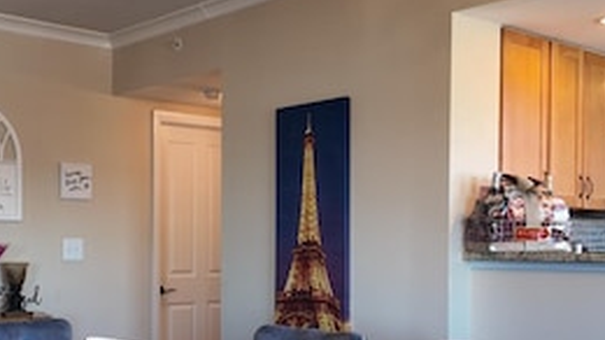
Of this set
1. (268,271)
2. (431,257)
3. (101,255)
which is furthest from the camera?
(101,255)

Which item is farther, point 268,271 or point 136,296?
point 136,296

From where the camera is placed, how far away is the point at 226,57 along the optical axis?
4.52 meters

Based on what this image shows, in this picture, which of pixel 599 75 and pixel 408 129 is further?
pixel 599 75

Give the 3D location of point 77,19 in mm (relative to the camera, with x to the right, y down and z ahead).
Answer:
(-1283, -858, 4814)

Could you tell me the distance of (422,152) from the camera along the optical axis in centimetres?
362

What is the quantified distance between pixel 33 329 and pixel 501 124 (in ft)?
6.95

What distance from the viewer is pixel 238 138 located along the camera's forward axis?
14.5 feet

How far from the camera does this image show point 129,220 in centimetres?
527

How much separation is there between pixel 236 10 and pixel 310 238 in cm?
129

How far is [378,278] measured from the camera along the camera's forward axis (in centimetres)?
375

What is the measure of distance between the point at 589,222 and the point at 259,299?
1.89 metres

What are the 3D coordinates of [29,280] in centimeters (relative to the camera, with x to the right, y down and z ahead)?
(-158, 63, 473)

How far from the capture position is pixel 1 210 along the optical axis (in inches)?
182

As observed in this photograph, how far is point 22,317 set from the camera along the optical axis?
442cm

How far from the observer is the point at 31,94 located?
15.9 ft

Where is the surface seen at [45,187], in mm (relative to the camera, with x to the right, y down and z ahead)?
(-1507, 97, 4856)

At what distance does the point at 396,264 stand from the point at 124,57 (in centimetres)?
237

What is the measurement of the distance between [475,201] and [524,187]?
197mm

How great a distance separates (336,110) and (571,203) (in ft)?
4.16

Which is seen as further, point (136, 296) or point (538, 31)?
point (136, 296)

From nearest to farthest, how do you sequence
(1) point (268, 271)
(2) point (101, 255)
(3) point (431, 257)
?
(3) point (431, 257)
(1) point (268, 271)
(2) point (101, 255)

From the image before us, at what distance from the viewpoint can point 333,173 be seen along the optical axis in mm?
3922
